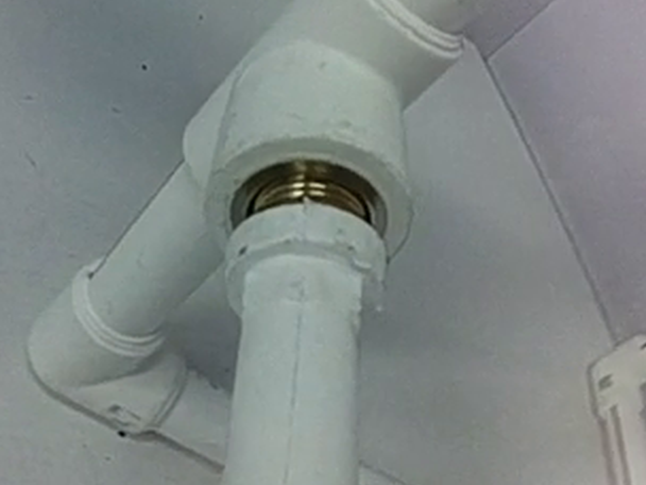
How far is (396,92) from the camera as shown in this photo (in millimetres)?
140

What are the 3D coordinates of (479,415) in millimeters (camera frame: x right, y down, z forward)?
(88, 98, 399)

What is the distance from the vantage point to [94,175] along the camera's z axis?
305 mm

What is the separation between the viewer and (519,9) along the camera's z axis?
0.771m

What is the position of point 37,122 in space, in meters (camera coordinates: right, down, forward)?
(-0.124, -0.051, 0.298)

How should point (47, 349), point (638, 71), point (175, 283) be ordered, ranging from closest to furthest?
1. point (175, 283)
2. point (47, 349)
3. point (638, 71)

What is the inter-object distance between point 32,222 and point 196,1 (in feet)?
0.752

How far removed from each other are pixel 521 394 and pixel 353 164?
1.172 feet

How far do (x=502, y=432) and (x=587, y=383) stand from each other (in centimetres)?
14.0

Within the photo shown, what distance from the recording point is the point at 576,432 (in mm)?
463

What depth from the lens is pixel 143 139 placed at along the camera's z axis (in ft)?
1.115

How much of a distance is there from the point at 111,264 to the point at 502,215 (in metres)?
0.419

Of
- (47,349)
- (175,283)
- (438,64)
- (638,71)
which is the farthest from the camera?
(638,71)

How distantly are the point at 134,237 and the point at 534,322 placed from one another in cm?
37.6

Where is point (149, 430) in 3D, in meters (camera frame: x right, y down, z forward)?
(-0.059, 0.065, 0.242)

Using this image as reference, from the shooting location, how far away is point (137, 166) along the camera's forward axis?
1.072 ft

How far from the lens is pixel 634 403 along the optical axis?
19.23 inches

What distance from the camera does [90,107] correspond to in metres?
0.326

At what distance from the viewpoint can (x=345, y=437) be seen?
0.097 meters

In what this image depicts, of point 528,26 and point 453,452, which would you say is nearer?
point 453,452

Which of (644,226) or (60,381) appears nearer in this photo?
(60,381)

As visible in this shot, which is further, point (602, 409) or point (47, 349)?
point (602, 409)
